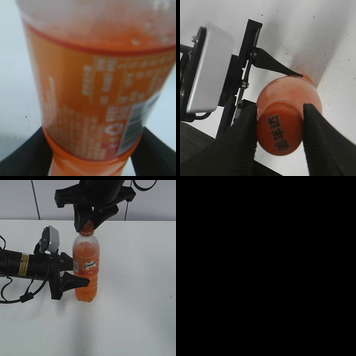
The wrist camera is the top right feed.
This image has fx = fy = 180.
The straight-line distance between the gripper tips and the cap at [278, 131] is 1.5 cm.
